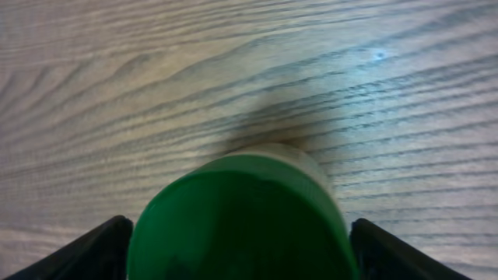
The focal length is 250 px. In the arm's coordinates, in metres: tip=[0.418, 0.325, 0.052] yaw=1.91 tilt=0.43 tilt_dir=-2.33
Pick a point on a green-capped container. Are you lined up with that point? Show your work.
Green-capped container: pixel (243, 222)
Going straight down, the gripper lands at: (246, 231)
Error right in the image ≈ 0.003 m
Error up in the image ≈ 0.011 m
Image right, in the arm's axes = (cos(yaw), sin(yaw)) = (cos(1.91), sin(1.91)) = (-0.333, 0.943)
Image up, in the arm's axes = (-sin(yaw), cos(yaw)) = (-0.943, -0.333)
Move = error right · image right + error up · image up = 0.003 · (-0.333, 0.943) + 0.011 · (-0.943, -0.333) = (-0.011, -0.001) m
Goal = tip + move = (0.418, 0.325) + (-0.011, -0.001) = (0.407, 0.324) m
Length of the move = √((-0.011)² + (-0.001)²) = 0.011 m
Lined up (within 0.02 m)? 0.011 < 0.02, so yes
